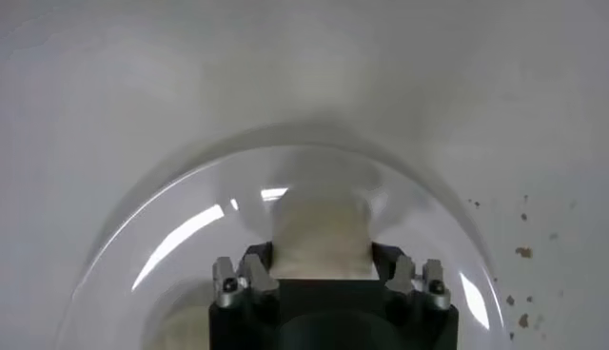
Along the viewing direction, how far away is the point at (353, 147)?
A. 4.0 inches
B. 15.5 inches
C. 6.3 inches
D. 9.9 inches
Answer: D.
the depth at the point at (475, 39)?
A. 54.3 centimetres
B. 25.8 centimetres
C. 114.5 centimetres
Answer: B.
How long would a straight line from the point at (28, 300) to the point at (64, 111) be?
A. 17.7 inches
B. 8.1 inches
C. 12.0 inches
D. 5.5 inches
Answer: D.
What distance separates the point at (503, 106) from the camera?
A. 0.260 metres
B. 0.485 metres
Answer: A.
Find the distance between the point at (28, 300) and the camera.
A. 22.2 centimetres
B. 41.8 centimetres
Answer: A.
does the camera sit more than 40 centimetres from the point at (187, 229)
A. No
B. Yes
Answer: A.
